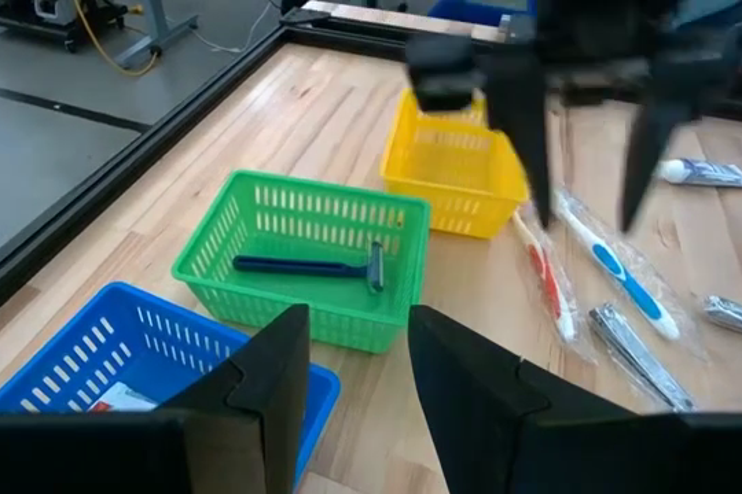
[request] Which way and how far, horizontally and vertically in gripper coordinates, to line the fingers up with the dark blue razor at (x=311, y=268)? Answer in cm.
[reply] left by 1.8 and down by 7.2
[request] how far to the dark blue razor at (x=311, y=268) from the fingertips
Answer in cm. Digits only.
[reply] 22.8
